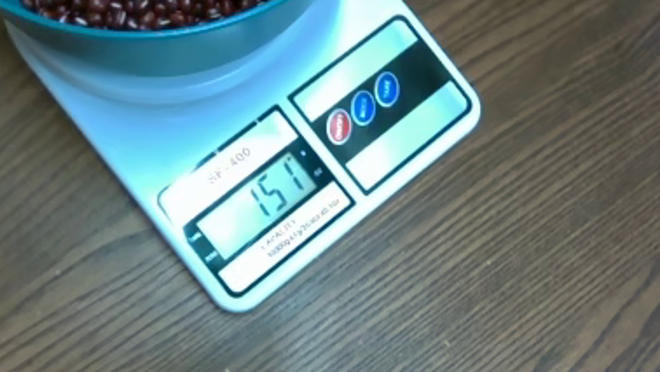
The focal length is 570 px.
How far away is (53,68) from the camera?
0.236 metres

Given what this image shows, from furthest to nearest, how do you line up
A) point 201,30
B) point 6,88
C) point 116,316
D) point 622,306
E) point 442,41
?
point 442,41
point 622,306
point 6,88
point 116,316
point 201,30

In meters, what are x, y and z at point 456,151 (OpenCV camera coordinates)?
(0.059, -0.016, 0.285)

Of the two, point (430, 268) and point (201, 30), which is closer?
point (201, 30)

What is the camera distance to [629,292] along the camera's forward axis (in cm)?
27.9

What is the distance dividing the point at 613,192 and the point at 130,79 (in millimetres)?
229

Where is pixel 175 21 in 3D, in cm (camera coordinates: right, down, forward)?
(-5.9, -6.2, 21.5)

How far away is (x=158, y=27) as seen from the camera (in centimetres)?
21.1

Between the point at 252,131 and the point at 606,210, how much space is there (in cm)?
17.2

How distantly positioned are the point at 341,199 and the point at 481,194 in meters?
0.071

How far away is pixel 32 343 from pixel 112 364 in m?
0.037

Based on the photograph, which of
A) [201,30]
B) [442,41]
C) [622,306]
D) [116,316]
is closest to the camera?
[201,30]

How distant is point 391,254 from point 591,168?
4.22 inches

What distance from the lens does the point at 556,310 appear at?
0.888 ft

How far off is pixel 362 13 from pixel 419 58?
0.033 meters

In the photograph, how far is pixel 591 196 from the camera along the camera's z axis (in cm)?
29.0

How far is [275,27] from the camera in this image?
202 mm

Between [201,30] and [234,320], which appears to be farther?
[234,320]

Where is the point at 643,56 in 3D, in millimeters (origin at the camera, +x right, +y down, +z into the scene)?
(155, -63, 317)

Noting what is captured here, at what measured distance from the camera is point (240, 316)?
244 millimetres

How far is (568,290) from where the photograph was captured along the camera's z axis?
274mm

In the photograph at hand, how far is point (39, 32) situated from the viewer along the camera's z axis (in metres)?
0.171

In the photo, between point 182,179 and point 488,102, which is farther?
point 488,102
